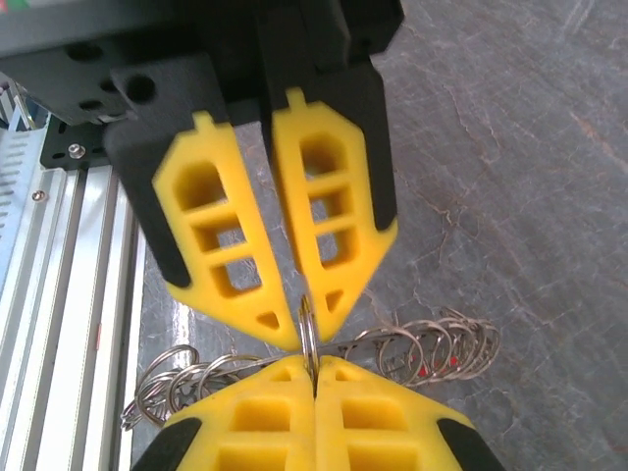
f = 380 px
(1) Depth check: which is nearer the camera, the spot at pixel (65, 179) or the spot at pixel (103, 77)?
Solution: the spot at pixel (103, 77)
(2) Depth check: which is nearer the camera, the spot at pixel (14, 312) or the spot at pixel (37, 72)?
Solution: the spot at pixel (37, 72)
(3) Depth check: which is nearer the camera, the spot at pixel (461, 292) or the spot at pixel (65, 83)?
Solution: the spot at pixel (65, 83)
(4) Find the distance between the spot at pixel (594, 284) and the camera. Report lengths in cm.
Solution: roughly 27.5cm
